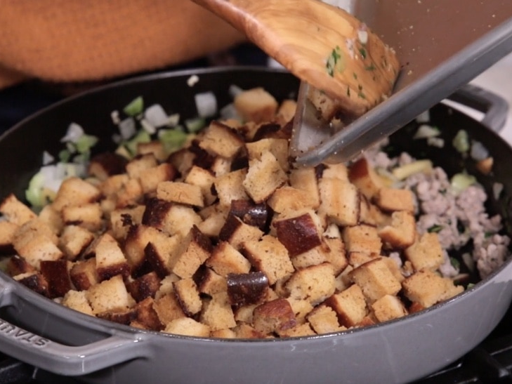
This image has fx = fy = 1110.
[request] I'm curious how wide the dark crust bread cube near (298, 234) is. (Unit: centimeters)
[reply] 2.2 cm
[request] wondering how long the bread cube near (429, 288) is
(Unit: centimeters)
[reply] 3.1 cm
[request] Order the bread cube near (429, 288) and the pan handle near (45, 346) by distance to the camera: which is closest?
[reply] the pan handle
